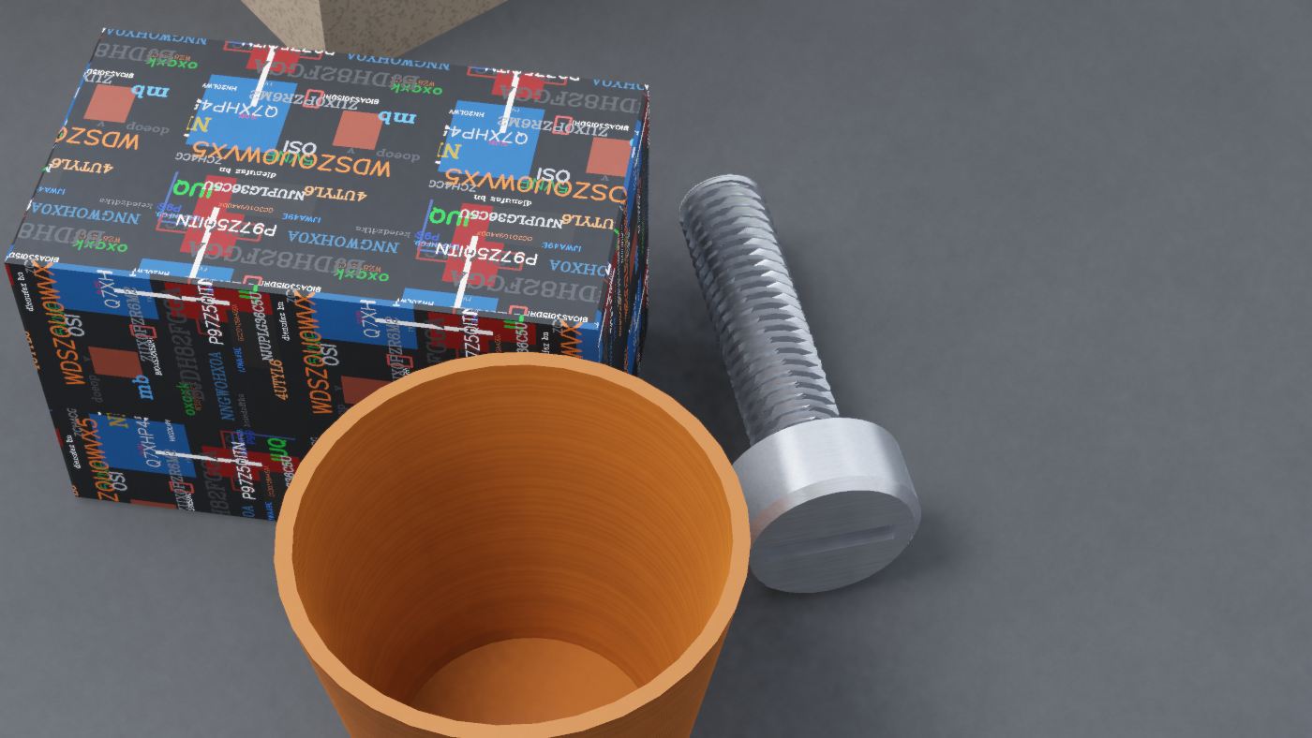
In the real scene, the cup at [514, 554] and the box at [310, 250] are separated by 7.1 cm, point to point.
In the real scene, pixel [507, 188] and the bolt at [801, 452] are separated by 7.7 cm, point to point.
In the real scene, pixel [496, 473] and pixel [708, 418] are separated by 8.3 cm, point to point.
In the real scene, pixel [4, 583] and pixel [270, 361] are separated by 8.2 cm, point to point.
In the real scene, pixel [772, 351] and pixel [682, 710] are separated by 11.0 cm, point to point.
